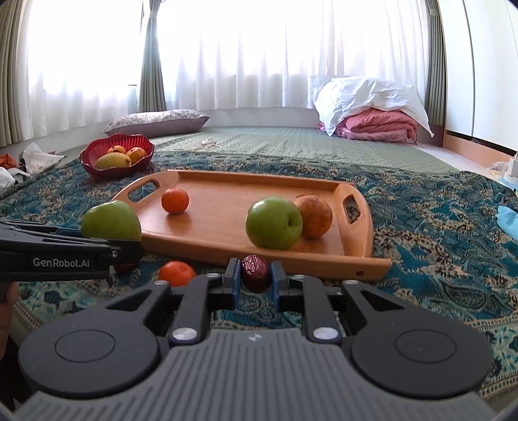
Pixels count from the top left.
**Sliding the large green fruit at (114, 220) straight sideways out of the frame, which way is the shorter trip, left or right?**
Left

**If a tape measure were stretched from the orange-brown fruit at (317, 215) to the large green fruit at (114, 220), which way would it unroll in the image, right or left?**
Left

